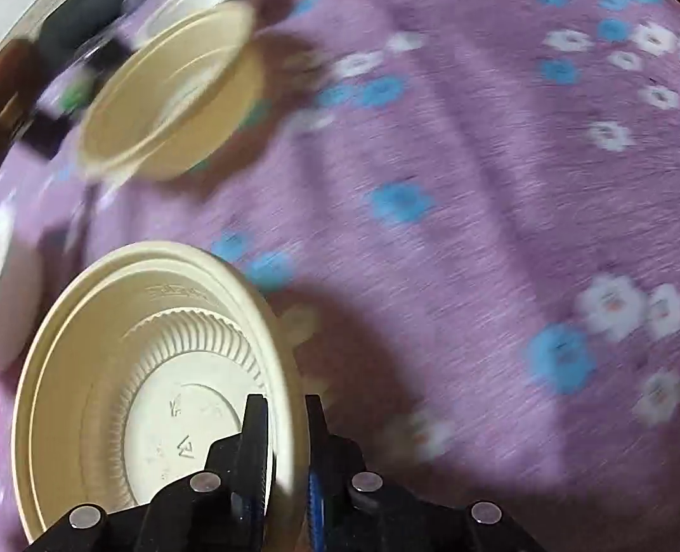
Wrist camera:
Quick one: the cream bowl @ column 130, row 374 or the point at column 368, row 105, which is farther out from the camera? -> Looks like the point at column 368, row 105.
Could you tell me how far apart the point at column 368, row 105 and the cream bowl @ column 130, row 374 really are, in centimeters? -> About 17.2 centimeters apart.
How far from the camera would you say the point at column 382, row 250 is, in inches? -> I'd say 5.8 inches.
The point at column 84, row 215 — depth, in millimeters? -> Somewhere near 250 millimeters.
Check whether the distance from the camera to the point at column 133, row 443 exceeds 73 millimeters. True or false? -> true
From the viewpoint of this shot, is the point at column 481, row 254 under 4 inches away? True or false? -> false
